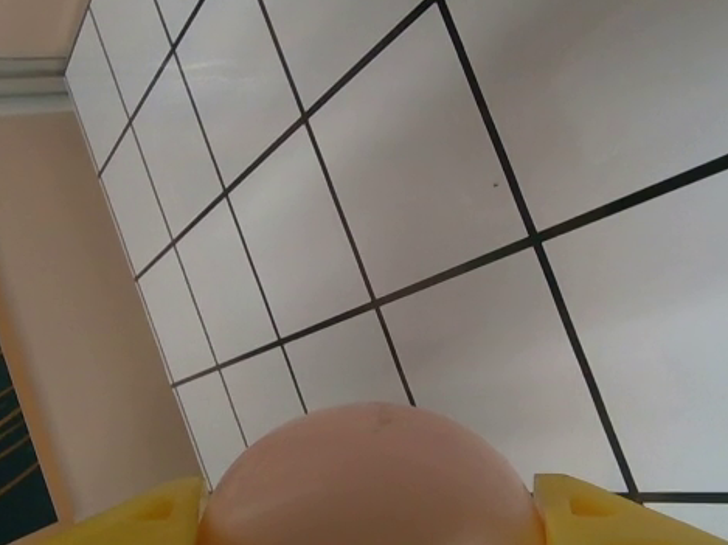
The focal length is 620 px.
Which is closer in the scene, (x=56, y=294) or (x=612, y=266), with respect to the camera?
(x=612, y=266)

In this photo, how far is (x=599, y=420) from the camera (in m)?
0.22

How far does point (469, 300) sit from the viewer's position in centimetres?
25.7

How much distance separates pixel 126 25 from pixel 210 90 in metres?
0.12

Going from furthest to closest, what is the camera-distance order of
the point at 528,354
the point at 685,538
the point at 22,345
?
the point at 22,345 → the point at 528,354 → the point at 685,538

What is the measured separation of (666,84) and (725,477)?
4.87 inches

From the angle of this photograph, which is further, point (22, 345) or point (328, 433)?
point (22, 345)

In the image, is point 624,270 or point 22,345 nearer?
point 624,270

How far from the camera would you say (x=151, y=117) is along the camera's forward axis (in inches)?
17.43

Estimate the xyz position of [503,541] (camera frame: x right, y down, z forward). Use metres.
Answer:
(0.016, 0.031, 0.069)

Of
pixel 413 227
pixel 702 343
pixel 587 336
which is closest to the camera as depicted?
pixel 702 343

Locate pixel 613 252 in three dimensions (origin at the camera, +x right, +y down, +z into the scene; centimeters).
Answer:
(8.3, -0.7, 20.5)

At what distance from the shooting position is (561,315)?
22.6 cm

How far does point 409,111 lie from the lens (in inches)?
10.17

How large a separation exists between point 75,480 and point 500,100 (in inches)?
19.62

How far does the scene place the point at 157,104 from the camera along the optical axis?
16.99 inches

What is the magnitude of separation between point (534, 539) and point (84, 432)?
55.9cm

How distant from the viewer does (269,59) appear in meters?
0.32

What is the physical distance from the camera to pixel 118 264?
1.865 ft

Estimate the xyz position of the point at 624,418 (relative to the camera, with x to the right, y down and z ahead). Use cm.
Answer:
(9.2, 5.2, 21.5)

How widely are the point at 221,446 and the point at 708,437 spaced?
0.38 m

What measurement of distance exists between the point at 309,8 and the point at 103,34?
26.2 centimetres

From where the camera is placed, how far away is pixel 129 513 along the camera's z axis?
0.08 meters
